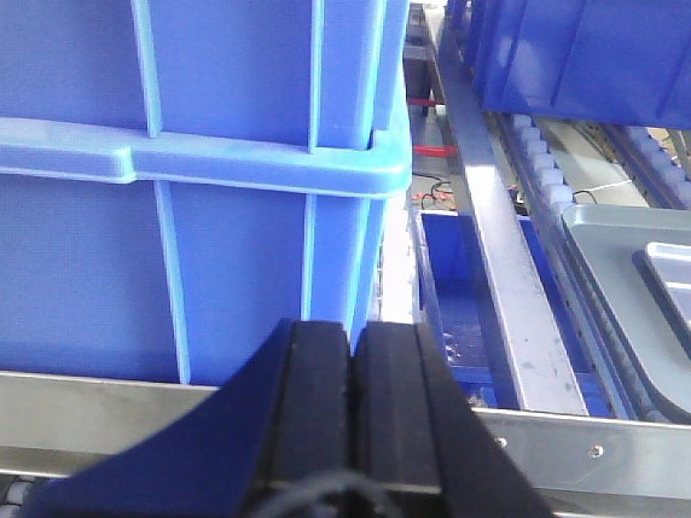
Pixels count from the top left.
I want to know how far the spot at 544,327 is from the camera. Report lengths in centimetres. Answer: Close to 40.1 cm.
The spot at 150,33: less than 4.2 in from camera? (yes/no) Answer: no
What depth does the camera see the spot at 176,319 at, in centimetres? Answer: Maybe 30.5 cm.
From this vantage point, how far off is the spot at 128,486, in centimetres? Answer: 6.4 cm from the camera.
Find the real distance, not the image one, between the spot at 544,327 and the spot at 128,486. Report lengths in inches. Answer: That's roughly 14.6 in.
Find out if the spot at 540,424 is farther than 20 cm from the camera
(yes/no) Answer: yes
